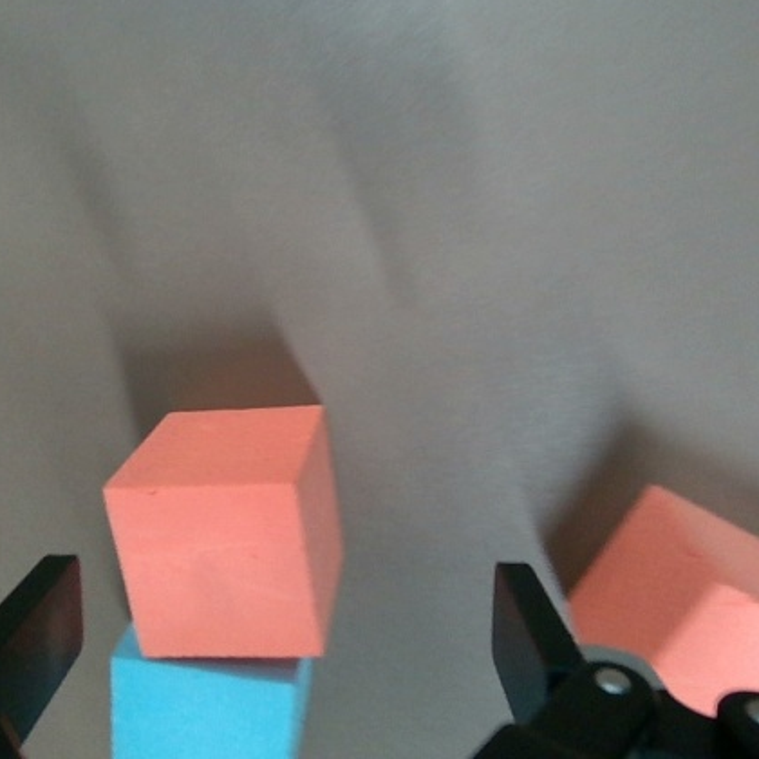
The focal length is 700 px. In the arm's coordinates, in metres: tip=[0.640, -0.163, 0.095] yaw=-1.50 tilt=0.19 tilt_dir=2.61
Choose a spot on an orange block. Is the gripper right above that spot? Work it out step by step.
Orange block: pixel (230, 530)
Going straight down, the gripper lands at: (319, 486)
Offset right in the image ≈ -0.026 m
Offset up in the image ≈ -0.006 m
Image right, in the arm's axes = (cos(yaw), sin(yaw)) = (cos(-1.50), sin(-1.50)) = (0.071, -0.997)
Image up, in the arm's axes = (-sin(yaw), cos(yaw)) = (0.997, 0.071)
Move = offset right × image right + offset up × image up = -0.026 × (0.071, -0.997) + (-0.006) × (0.997, 0.071) = (-0.008, 0.025) m
Goal = tip + move = (0.640, -0.163) + (-0.008, 0.025) = (0.632, -0.138) m
Length of the move = √((-0.008)² + 0.025²) = 0.026 m
Lined up (within 0.02 m)? 0.026 ≥ 0.02, so no
